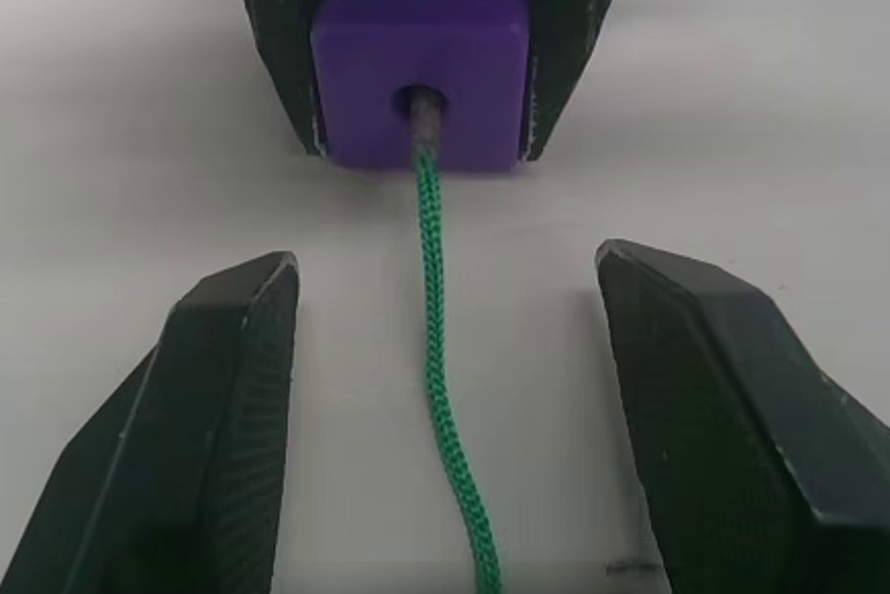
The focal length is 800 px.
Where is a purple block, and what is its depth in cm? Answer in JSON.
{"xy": [425, 3], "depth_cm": 10.0}
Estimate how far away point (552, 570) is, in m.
0.087
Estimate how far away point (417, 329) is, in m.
0.105
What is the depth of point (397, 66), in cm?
10.3
